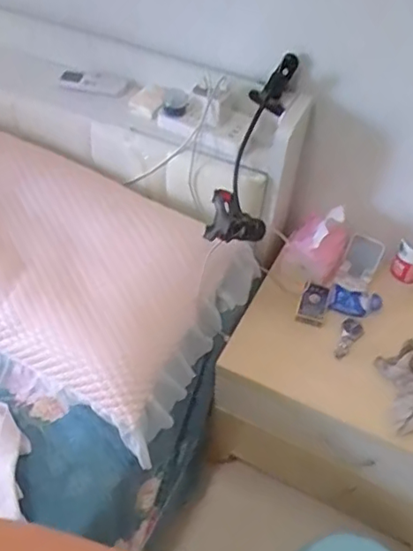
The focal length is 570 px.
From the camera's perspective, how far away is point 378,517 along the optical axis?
121.9 cm

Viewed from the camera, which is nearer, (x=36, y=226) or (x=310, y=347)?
(x=310, y=347)

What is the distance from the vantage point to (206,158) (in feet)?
3.545

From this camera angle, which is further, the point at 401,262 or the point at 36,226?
the point at 36,226

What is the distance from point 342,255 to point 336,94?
0.326 meters

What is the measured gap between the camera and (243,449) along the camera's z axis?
1344 millimetres

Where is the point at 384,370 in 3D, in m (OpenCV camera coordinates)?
(0.331, 0.177, 1.063)

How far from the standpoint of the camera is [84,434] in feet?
3.076

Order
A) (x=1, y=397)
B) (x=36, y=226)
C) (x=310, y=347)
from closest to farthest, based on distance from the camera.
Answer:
(x=1, y=397), (x=310, y=347), (x=36, y=226)

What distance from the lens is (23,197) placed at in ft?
4.169

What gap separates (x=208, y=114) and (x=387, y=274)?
0.511m

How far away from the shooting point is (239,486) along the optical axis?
4.554ft

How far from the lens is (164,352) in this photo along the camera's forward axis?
1008 millimetres

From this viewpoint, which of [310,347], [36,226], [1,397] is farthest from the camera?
[36,226]

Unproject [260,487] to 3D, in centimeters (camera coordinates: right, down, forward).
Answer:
(13.2, 51.6, 136.8)

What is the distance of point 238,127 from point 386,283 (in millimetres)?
460

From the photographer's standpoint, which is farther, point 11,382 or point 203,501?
point 203,501

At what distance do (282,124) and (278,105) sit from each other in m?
0.042

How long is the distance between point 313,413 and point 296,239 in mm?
349

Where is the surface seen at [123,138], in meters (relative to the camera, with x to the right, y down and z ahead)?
(-0.173, -0.286, 1.198)

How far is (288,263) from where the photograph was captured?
1.176 metres

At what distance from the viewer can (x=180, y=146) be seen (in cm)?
108.9

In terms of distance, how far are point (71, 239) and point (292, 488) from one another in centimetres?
79.6
